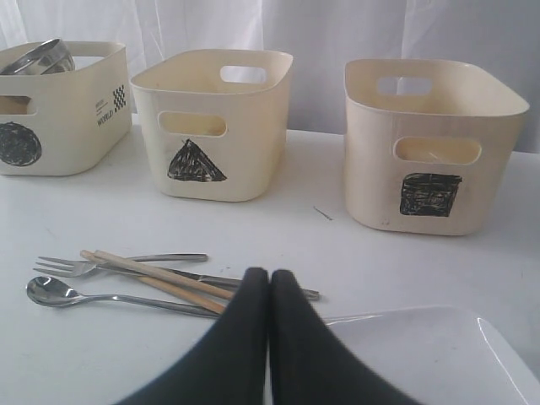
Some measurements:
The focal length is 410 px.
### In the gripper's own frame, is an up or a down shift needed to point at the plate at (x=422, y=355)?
down

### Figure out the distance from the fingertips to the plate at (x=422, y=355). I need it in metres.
0.253

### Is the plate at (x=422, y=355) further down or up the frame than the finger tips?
down

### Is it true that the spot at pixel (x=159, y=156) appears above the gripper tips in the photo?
yes

